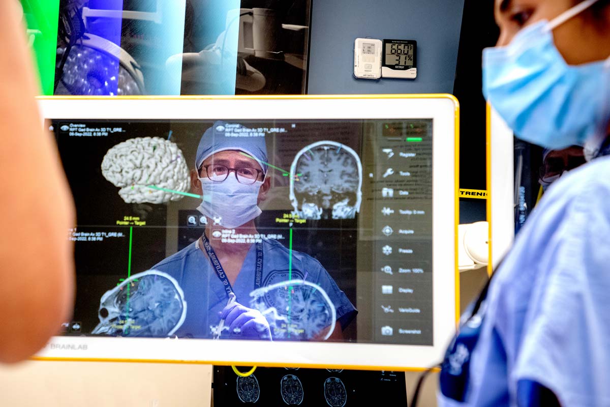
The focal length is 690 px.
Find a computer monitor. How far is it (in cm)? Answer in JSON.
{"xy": [262, 229], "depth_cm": 102.9}
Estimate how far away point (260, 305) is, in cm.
101.6
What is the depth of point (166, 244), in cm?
104.0
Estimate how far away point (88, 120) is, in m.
1.062
